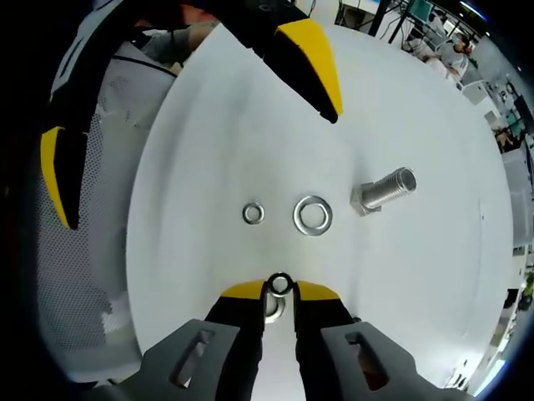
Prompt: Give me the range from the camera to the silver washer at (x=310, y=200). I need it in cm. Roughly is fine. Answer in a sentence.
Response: Looking through the camera, the silver washer at (x=310, y=200) is about 15 cm away.

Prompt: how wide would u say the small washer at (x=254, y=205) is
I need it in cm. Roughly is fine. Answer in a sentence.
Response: The width of the small washer at (x=254, y=205) is 2 cm.

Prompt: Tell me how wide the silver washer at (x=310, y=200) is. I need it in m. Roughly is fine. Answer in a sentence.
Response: To fit around the silver washer at (x=310, y=200), the fingers should spread 0.03 m.

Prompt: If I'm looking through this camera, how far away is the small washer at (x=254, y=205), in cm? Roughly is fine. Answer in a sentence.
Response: Relative to the camera, the small washer at (x=254, y=205) sits at a depth of 15 cm.

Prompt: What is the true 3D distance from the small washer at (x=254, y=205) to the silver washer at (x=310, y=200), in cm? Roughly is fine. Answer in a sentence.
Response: Measured in 3D, the distance from the small washer at (x=254, y=205) to the silver washer at (x=310, y=200) is 5 cm.

